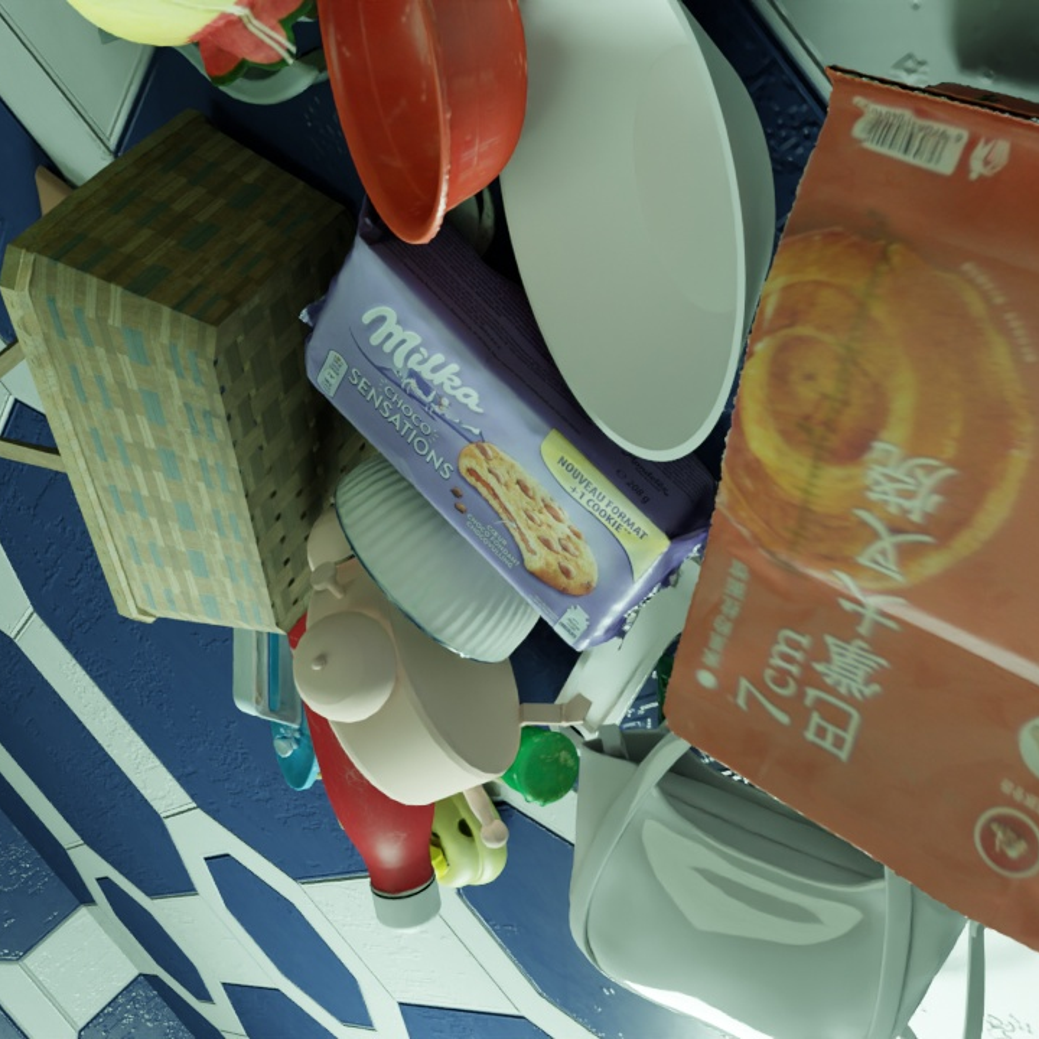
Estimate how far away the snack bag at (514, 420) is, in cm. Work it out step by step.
Edge pixels: (341, 267), (667, 582)
Real span across the view ~ 19.0 cm
Span in pixels = sqrt((667 - 341)**2 + (582 - 267)**2) = 453 px
Focal length ~ 1320 px
Depth = focal length * real span / span in pixels = 1320 * 19.0 / 453 = 55.4 cm
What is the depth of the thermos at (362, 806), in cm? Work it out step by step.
Edge pixels: (305, 706), (399, 929)
Real span across the view ~ 15.1 cm
Span in pixels = sqrt((399 - 305)**2 + (929 - 706)**2) = 242 px
Depth = focal length * real span / span in pixels = 1320 * 15.1 / 242 = 82.4 cm
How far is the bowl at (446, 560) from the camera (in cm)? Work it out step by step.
Edge pixels: (339, 481), (511, 653)
Real span across the view ~ 11.7 cm
Span in pixels = sqrt((511 - 339)**2 + (653 - 481)**2) = 243 px
Depth = focal length * real span / span in pixels = 1320 * 11.7 / 243 = 63.6 cm
